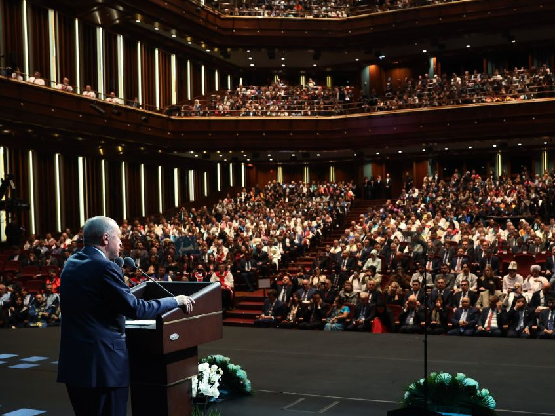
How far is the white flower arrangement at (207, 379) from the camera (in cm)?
348.0
